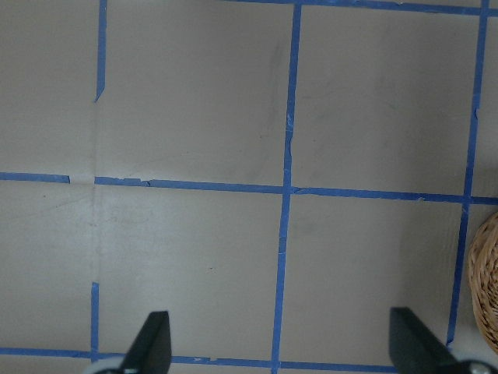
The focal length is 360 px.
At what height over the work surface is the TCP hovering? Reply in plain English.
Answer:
To bring its tips level with the work surface, the hand must descend 315 mm.
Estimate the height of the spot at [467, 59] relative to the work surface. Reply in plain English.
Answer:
The spot at [467, 59] is 0 mm above the work surface.
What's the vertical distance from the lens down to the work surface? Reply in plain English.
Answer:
The lens's height over the work surface is 469 mm.
